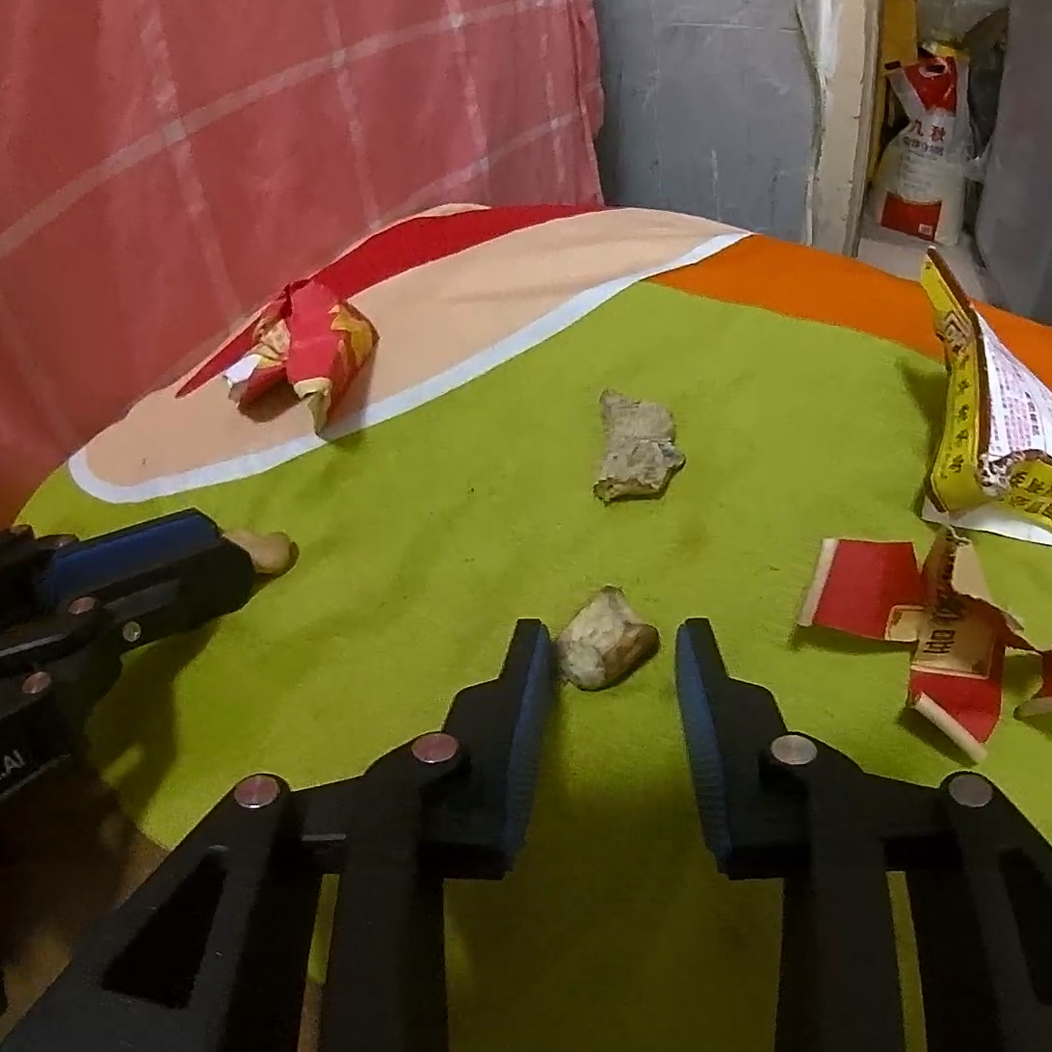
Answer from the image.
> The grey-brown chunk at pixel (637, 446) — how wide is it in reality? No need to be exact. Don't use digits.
Two centimetres.
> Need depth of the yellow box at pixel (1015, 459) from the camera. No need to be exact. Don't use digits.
Eleven centimetres.
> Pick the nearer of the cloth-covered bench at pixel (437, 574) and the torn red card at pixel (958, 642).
The torn red card.
